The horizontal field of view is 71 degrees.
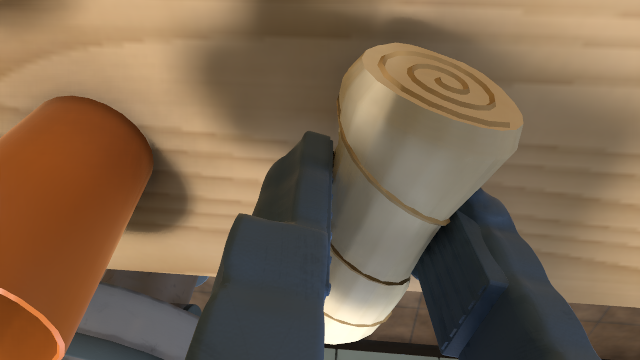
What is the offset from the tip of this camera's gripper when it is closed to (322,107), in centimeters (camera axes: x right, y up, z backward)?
(0.0, 3.1, -4.2)

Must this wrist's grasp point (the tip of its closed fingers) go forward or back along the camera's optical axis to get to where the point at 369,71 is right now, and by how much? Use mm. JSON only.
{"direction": "back", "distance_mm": 43}

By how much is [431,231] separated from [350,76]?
4.9cm

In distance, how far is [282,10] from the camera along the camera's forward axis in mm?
167

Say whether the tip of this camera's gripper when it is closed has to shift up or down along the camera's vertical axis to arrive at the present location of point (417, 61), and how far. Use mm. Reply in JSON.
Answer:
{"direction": "up", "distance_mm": 31}

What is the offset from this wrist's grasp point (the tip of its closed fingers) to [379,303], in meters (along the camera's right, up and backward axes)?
(0.019, -0.042, -0.001)

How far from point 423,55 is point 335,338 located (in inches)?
4.29

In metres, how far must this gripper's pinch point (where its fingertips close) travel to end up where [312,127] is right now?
0.054

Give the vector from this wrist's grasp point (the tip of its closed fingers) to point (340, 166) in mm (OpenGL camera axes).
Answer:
(5, 4, 29)

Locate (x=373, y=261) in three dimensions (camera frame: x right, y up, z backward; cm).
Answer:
(1.6, -2.4, -13.3)

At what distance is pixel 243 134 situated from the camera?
0.206 metres

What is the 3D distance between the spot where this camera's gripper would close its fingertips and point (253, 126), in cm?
6.4

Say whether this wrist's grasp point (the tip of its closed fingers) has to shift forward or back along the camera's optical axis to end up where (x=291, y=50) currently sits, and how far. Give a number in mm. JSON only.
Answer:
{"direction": "forward", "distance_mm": 26}

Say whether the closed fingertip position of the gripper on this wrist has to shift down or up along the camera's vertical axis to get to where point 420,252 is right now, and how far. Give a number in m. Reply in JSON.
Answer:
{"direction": "down", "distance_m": 0.022}

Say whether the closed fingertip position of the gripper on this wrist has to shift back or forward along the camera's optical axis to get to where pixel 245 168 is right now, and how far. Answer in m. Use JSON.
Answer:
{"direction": "forward", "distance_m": 0.068}

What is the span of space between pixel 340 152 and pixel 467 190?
1.35 inches

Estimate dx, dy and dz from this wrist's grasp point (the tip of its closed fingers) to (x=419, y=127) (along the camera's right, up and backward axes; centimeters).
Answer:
(2.2, 1.2, 4.8)

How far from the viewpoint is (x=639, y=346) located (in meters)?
1.755

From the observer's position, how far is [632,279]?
24.6 centimetres

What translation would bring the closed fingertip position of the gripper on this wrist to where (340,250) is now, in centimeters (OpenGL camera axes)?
(0.6, -2.1, 1.7)
